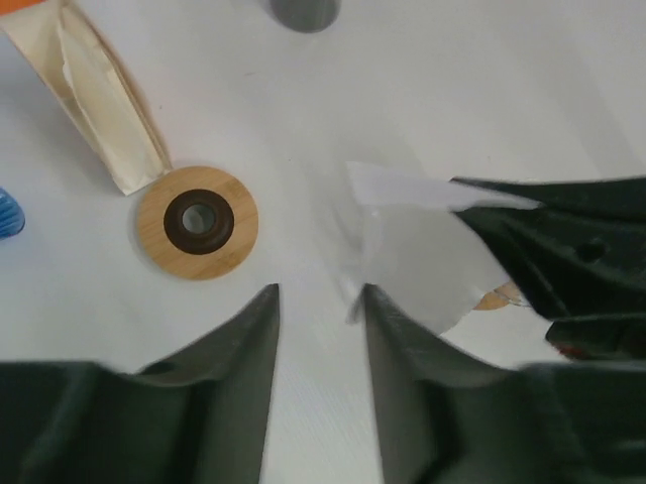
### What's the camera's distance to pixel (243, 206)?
I'd estimate 416 mm.

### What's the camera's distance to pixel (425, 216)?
I'd estimate 219 mm.

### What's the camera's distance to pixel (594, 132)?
I'd estimate 545 mm.

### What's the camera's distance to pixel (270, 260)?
I'd estimate 420 mm.

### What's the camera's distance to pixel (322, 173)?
I'd estimate 451 mm.

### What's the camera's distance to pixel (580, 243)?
I'd estimate 144 mm.

